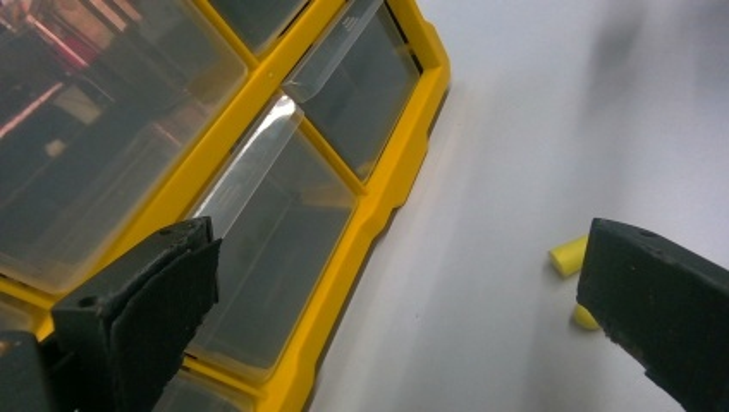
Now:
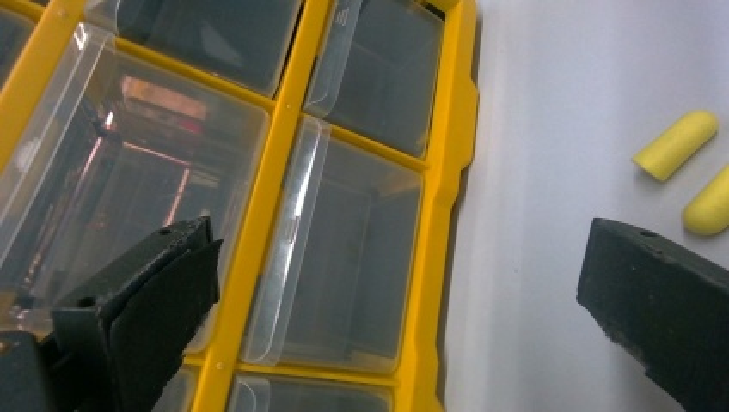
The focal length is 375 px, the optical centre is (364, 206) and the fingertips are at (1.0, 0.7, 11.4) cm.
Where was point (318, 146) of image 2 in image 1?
[285, 127]
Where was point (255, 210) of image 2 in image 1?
[190, 166]
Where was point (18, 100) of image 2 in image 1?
out of view
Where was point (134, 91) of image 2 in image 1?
out of view
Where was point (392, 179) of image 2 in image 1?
[324, 191]
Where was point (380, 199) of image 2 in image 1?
[301, 207]
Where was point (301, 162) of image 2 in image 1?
[262, 134]
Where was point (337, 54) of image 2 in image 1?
[333, 52]
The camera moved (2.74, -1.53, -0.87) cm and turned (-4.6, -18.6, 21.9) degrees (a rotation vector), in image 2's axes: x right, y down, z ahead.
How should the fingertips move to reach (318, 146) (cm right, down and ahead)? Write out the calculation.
In image 1: (285, 127)
Lens distortion: small
Corrected for the turn = (285, 127) rotated by (4.6, 18.6, -21.9) degrees = (376, 110)
Disparity in x = 376 − 318 = 58 px
Pixels from centre = 376 − 364 = 12 px
Depth = (focal length × move right − pixels from centre × move ahead) ÷ disparity = (375 × 2.74 − 12 × (-0.87)) ÷ 58 = (1027.5 − (-10.44)) ÷ 58 = 1037.94 ÷ 58 = 17.9 cm
Right of the camera = (x − centre x) × depth ÷ focal length = (318 − 364) × 17.9 ÷ 375 = -2.2 cm
Down from the camera = (y − centre y) × depth ÷ focal length = (146 − 206) × 17.9 ÷ 375 = -2.9 cm
Offset = (right, down, depth) − fingertips = (-2.2, -2.9, 17.9) − (1.0, 0.7, 11.4) = (-3.2, -3.6, 6.5) cm
Between the fingers? no
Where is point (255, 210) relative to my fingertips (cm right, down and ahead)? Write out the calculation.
In image 1: (190, 166)
Lens distortion: small
Corrected for the turn = (190, 166) rotated by (4.6, 18.6, -21.9) degrees = (312, 181)
Disparity in x = 312 − 255 = 57 px
Pixels from centre = 312 − 364 = -52 px
Depth = (focal length × move right − pixels from centre × move ahead) ÷ disparity = (375 × 2.74 − (-52) × (-0.87)) ÷ 57 = (1027.5 − 45.24) ÷ 57 = 982.26 ÷ 57 = 17.2 cm
Right of the camera = (x − centre x) × depth ÷ focal length = (255 − 364) × 17.2 ÷ 375 = -5.0 cm
Down from the camera = (y − centre y) × depth ÷ focal length = (210 − 206) × 17.2 ÷ 375 = 0.2 cm
Offset = (right, down, depth) − fingertips = (-5.0, 0.2, 17.2) − (1.0, 0.7, 11.4) = (-6.0, -0.5, 5.8) cm
Between the fingers? no
